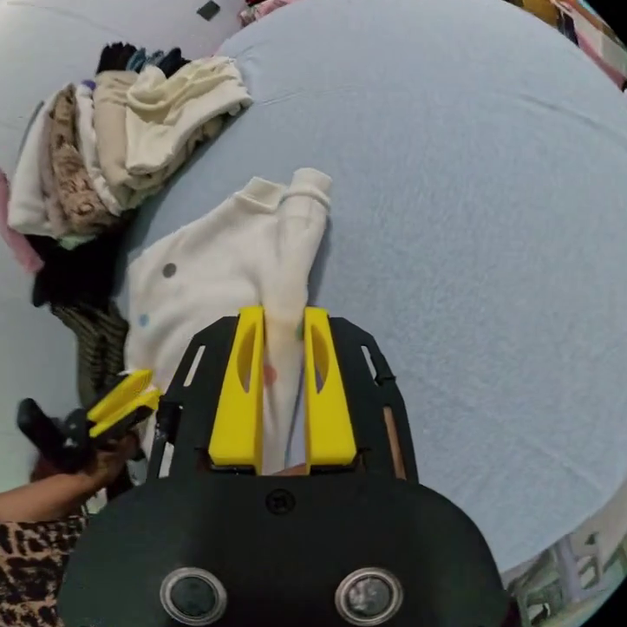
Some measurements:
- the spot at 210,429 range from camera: 0.062 m.
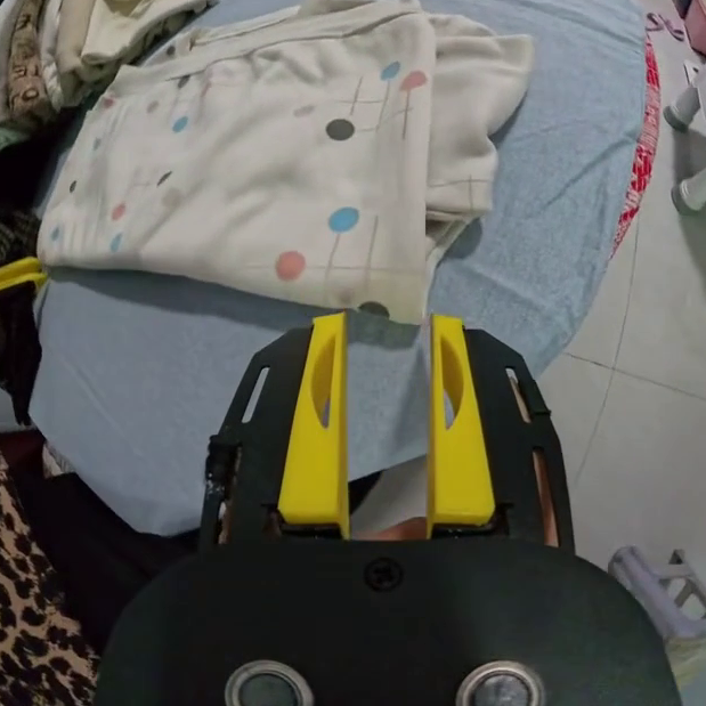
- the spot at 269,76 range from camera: 0.218 m.
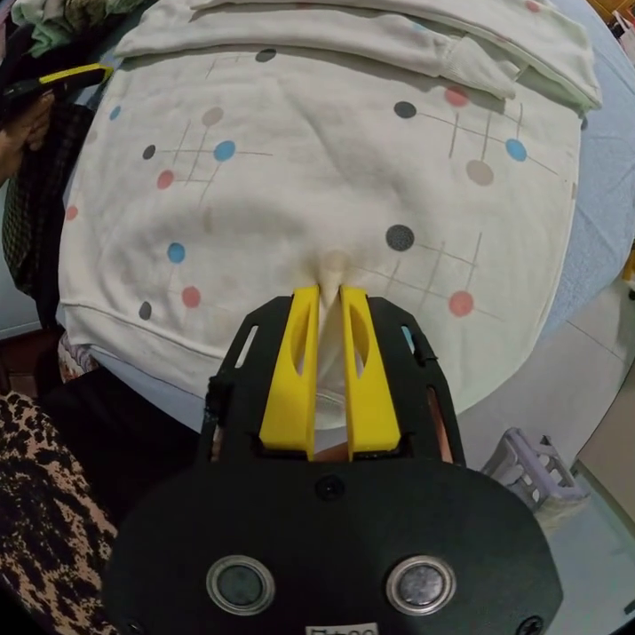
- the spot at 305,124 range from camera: 0.154 m.
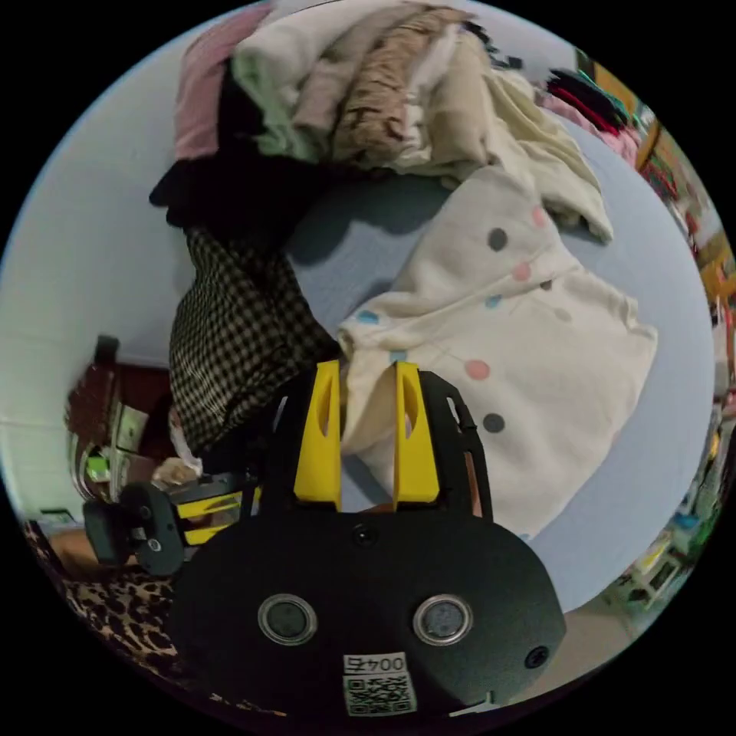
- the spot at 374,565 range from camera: 0.038 m.
